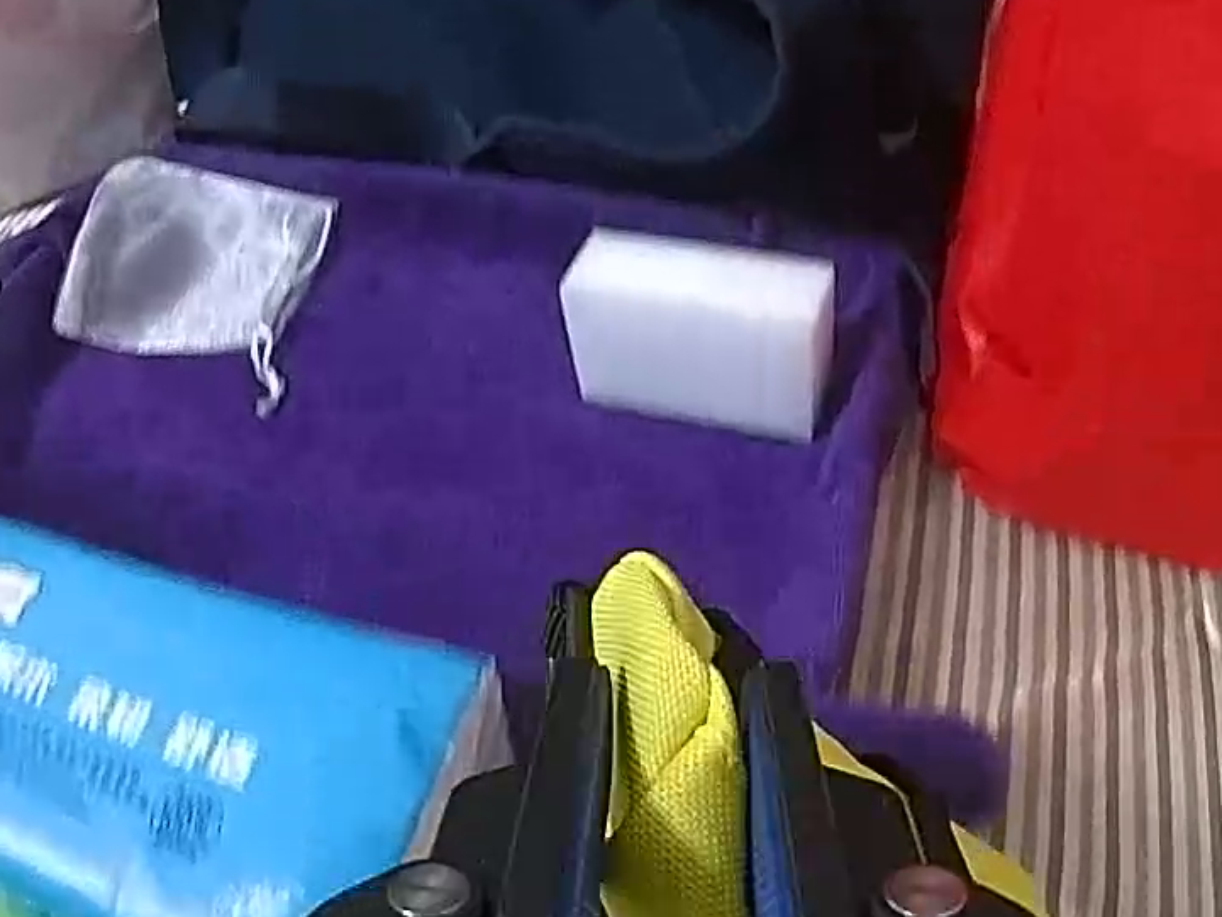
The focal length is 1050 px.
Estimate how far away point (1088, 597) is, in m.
0.305
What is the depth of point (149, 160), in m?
0.405
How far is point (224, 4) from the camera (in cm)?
43.6
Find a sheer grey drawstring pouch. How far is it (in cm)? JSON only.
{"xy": [188, 263], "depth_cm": 39.0}
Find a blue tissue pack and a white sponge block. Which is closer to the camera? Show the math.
Blue tissue pack: at (168, 760), depth ≈ 19.5 cm
White sponge block: at (687, 333), depth ≈ 31.8 cm
Comparison: 19.5 < 31.8
Answer: blue tissue pack
